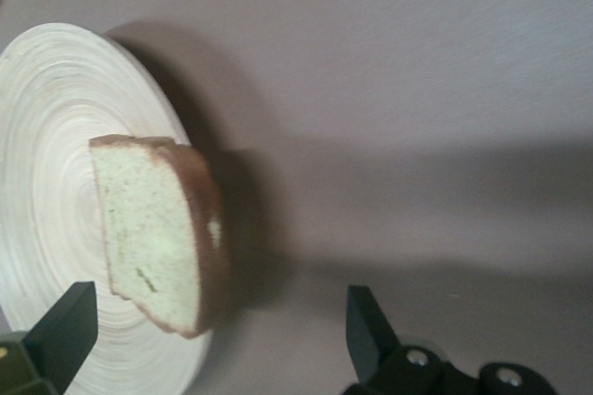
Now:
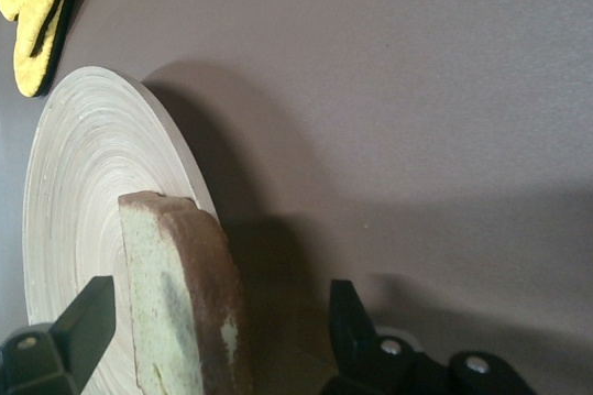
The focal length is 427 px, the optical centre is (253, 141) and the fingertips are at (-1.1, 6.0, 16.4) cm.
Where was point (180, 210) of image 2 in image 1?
[169, 145]
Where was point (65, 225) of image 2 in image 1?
[20, 169]
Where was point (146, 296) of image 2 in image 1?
[130, 216]
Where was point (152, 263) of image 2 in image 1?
[140, 188]
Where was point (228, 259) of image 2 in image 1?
[210, 178]
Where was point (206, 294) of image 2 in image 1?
[199, 202]
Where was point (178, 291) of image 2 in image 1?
[173, 202]
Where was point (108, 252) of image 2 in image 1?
[69, 191]
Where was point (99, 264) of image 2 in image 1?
[59, 202]
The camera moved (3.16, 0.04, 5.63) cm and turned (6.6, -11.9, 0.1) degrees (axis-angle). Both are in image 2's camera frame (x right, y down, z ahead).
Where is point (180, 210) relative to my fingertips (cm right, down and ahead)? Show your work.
In image 1: (169, 145)
Lens distortion: small
With the camera's turn undone = (169, 145) rotated by (-6.6, 11.9, -0.1) degrees = (259, 194)
Shift in x = 259 - 180 = 79 px
Pixels from centre = 259 - 253 = 6 px
Depth = (focal length * move right - pixels from centre * move ahead) / shift = (427 * 3.16 - 6 * 5.63) / 79 = (1349.32 - 33.78) / 79 = 1315.54 / 79 = 16.7 cm
Right of the camera = (x - centre x) * depth / focal length = (180 - 253) * 16.7 / 427 = -2.9 cm
Down from the camera = (y - centre y) * depth / focal length = (210 - 141) * 16.7 / 427 = 2.7 cm
From the fingertips = (right, down, depth) - fingertips = (-2.9, 2.7, 16.7) - (-1.1, 6.0, 16.4) = (-1.8, -3.3, 0.3) cm
Between the fingers? no
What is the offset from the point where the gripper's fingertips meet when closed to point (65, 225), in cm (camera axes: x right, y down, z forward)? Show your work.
In image 1: (20, 169)
Lens distortion: small
With the camera's turn undone = (20, 169) rotated by (-6.6, 11.9, -0.1) degrees = (123, 215)
Shift in x = 123 - 65 = 58 px
Pixels from centre = 123 - 253 = -130 px
Depth = (focal length * move right - pixels from centre * move ahead) / shift = (427 * 3.16 - (-130) * 5.63) / 58 = (1349.32 - (-731.9)) / 58 = 2081.22 / 58 = 35.9 cm
Right of the camera = (x - centre x) * depth / focal length = (65 - 253) * 35.9 / 427 = -15.8 cm
Down from the camera = (y - centre y) * depth / focal length = (225 - 141) * 35.9 / 427 = 7.1 cm
From the fingertips = (right, down, depth) - fingertips = (-15.8, 7.1, 35.9) - (-1.1, 6.0, 16.4) = (-14.7, 1.1, 19.5) cm
Between the fingers? no
